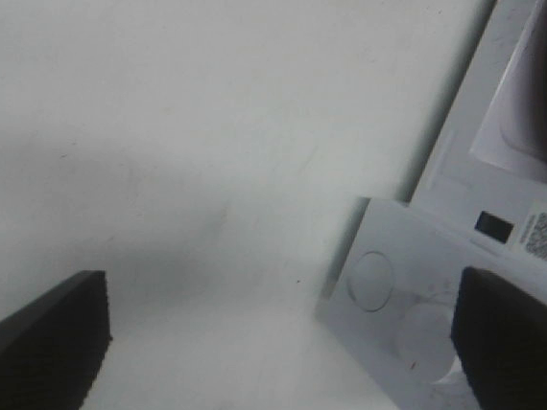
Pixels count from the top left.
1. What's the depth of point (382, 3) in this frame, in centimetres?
28.2 centimetres
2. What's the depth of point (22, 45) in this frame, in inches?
8.3 inches
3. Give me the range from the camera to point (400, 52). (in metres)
0.300 metres
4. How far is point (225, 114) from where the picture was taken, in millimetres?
264 millimetres
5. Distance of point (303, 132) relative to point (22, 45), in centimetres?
15.3 centimetres
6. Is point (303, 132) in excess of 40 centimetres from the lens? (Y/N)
N
